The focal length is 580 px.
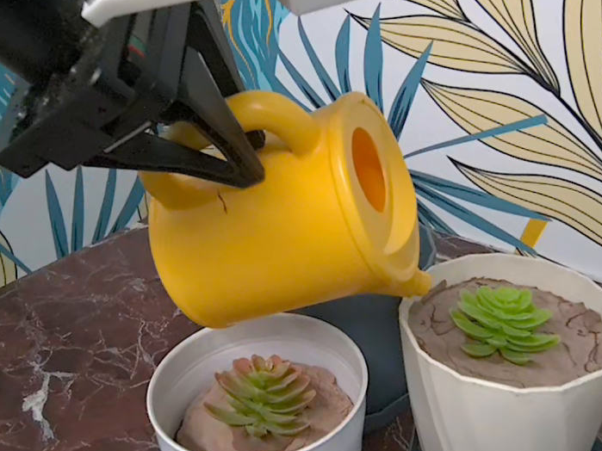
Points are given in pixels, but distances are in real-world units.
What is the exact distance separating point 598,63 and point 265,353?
41.9 centimetres

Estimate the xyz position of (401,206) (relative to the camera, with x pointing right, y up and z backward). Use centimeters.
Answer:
(5.3, 0.9, -30.2)

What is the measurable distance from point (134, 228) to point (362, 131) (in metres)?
0.580

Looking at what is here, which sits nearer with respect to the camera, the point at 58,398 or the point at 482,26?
the point at 58,398

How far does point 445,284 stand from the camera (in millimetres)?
413

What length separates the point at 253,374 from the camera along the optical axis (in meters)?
0.346

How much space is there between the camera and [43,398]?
0.534 m

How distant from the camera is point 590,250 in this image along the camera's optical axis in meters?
0.625

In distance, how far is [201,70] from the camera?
0.738ft

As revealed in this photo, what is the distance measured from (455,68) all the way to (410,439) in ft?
1.320

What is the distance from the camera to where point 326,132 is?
0.881ft

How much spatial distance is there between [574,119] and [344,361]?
383mm

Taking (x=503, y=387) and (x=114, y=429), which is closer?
(x=503, y=387)

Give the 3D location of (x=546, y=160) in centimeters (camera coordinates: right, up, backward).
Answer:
(26.9, 6.5, -62.6)

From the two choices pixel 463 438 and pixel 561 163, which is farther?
pixel 561 163

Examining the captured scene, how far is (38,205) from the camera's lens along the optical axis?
791mm

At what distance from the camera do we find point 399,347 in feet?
1.363

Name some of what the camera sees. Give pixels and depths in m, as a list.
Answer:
- cream ribbed pot [512, 422]: 0.312 m
- succulent [499, 320]: 0.358 m
- tilted can [270, 241]: 0.280 m
- soil [574, 337]: 0.368 m
